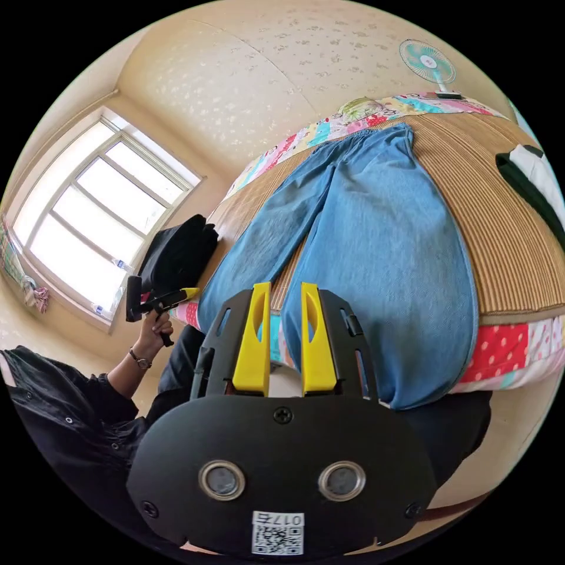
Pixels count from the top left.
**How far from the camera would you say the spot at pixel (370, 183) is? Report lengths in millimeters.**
Roughly 292 mm.

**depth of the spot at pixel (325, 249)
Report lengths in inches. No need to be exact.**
Somewhere near 11 in.

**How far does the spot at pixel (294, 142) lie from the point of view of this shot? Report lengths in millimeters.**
1030 mm.

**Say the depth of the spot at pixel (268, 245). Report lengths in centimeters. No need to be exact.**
42 cm or so.

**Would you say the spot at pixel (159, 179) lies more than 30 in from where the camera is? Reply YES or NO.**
YES.

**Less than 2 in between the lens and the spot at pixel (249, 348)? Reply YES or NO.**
NO.

